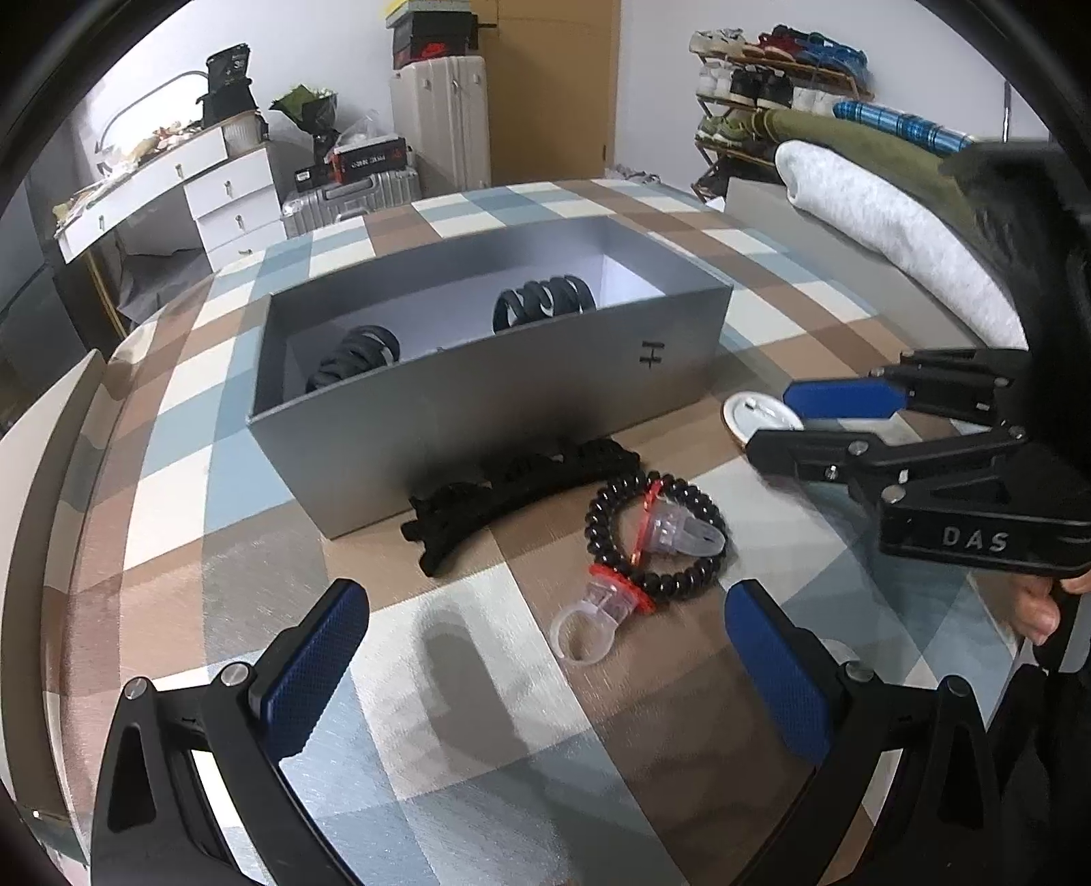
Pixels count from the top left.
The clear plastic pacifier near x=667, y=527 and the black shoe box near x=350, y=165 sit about 144.2 centimeters from each other.
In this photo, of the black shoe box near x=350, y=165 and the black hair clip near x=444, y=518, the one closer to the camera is the black hair clip.
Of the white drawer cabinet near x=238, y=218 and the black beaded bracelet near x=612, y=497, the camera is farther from the white drawer cabinet.
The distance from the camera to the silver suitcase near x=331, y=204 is 101.5 centimeters.
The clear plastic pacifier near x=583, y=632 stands 1.8 centimeters high.
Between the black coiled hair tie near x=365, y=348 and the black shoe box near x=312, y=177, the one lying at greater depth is the black shoe box.
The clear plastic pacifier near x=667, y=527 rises 2.0 centimeters from the work surface.
